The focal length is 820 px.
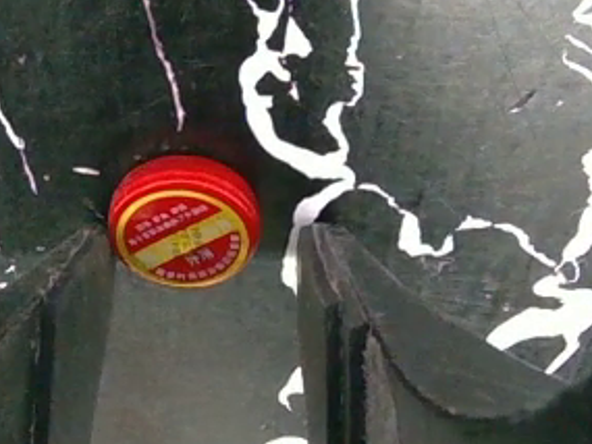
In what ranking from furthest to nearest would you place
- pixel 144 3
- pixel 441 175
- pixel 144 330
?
1. pixel 144 330
2. pixel 441 175
3. pixel 144 3

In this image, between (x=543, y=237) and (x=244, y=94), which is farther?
(x=543, y=237)

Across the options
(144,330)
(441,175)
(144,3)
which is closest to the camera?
(144,3)

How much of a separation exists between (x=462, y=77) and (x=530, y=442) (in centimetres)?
9.1

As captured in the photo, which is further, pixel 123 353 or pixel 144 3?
pixel 123 353

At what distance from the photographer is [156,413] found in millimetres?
187

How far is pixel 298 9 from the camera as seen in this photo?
0.120 metres

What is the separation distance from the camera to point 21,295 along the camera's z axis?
0.102 metres

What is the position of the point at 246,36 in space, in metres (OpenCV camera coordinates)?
(-0.008, -0.028, 0.123)

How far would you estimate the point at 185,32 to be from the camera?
0.121 meters

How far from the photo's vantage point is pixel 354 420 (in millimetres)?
88

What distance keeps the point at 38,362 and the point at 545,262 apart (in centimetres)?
10.2

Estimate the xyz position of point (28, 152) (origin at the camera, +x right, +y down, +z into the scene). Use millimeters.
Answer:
(-45, -12, 136)

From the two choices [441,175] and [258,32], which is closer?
[258,32]

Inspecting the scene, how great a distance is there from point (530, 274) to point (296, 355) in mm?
51

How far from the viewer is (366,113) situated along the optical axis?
133mm

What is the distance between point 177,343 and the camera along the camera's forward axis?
17.1cm

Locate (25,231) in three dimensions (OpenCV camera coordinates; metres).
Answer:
(-0.050, 0.002, 0.148)

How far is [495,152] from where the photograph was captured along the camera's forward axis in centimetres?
14.0

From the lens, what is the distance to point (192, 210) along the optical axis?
0.444ft

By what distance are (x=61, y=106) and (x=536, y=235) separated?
88 mm
